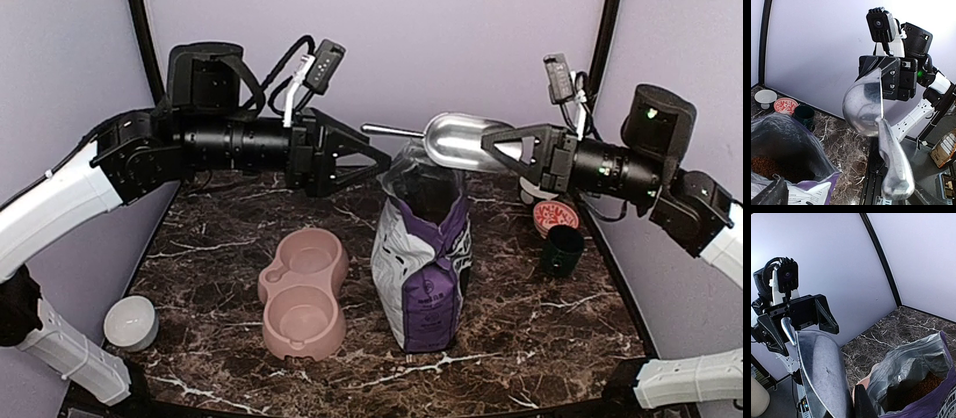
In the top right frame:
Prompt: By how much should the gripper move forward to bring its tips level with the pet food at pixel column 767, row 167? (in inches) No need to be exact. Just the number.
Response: 8

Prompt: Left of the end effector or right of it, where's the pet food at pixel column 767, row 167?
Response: left

